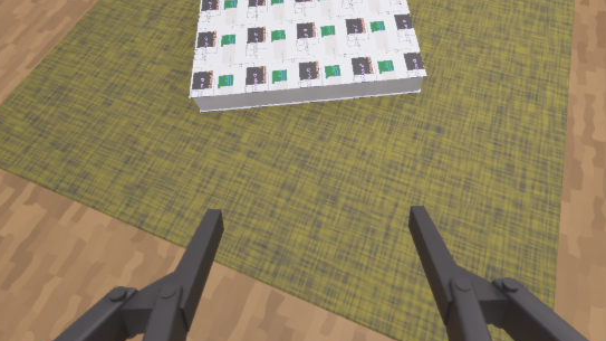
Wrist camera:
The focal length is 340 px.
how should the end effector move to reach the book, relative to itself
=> Left: 0.011 meters, then up: 0.021 meters, then forward: 0.272 meters.
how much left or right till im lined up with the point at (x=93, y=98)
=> Left: 0.258 meters.
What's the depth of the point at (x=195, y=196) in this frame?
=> About 0.338 meters.
